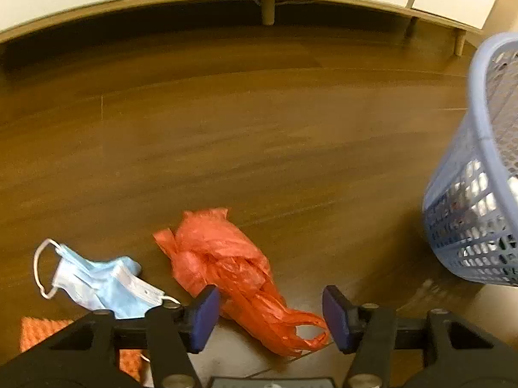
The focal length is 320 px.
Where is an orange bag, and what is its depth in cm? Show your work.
Location: (207, 250)
Endpoints: (181, 221), (298, 355)
Size in the image = √((298 − 181)² + (355 − 221)²) = 178 px
True size ≈ 14.1 cm
Distance from the camera = focal length × true size / size in the image = 320 × 14.1 / 178 = 25.3 cm
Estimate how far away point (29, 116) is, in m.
0.376
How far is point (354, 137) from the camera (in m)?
0.440
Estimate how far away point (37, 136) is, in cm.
35.5
